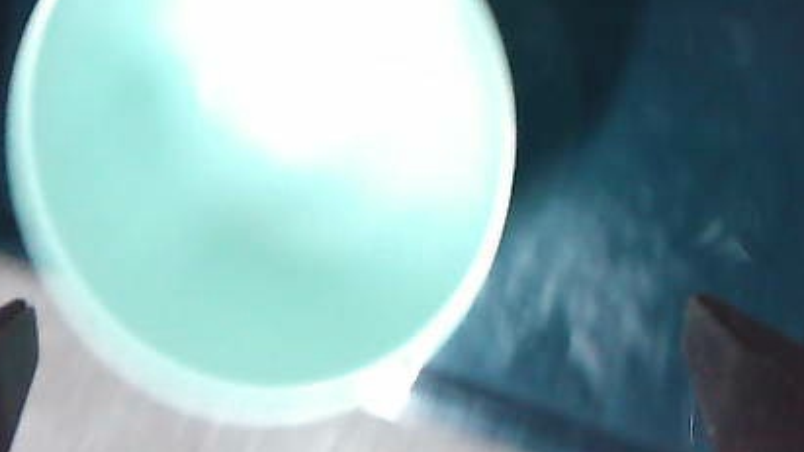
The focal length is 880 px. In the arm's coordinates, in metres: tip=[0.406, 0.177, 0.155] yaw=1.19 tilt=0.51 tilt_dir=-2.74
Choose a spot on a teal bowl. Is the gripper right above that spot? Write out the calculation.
Teal bowl: at (257, 139)
Going straight down, the gripper lands at: (487, 247)
Gap right in the image ≈ -0.074 m
Gap up in the image ≈ 0.021 m
Image right, in the arm's axes = (cos(yaw), sin(yaw)) = (cos(1.19), sin(1.19)) = (0.372, 0.928)
Image up, in the arm's axes = (-sin(yaw), cos(yaw)) = (-0.928, 0.372)
Move = gap right · image right + gap up · image up = -0.074 · (0.372, 0.928) + 0.021 · (-0.928, 0.372) = (-0.047, -0.061) m
Goal = tip + move = (0.406, 0.177) + (-0.047, -0.061) = (0.359, 0.116) m
Distance to move = √((-0.047)² + (-0.061)²) = 0.077 m
Lined up (within 0.02 m)? 0.077 ≥ 0.02, so no
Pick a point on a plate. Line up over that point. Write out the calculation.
Plate: at (736, 139)
Going straight down, the gripper lands at: (487, 247)
Gap right in the image ≈ 0.050 m
Gap up in the image ≈ 0.024 m
Image right, in the arm's axes = (cos(yaw), sin(yaw)) = (cos(1.19), sin(1.19)) = (0.372, 0.928)
Image up, in the arm's axes = (-sin(yaw), cos(yaw)) = (-0.928, 0.372)
Move = gap right · image right + gap up · image up = 0.050 · (0.372, 0.928) + 0.024 · (-0.928, 0.372) = (-0.004, 0.055) m
Goal = tip + move = (0.406, 0.177) + (-0.004, 0.055) = (0.402, 0.232) m
Distance to move = √((-0.004)² + 0.055²) = 0.055 m
Lined up to begin with (within 0.02 m)? 0.055 ≥ 0.02, so no
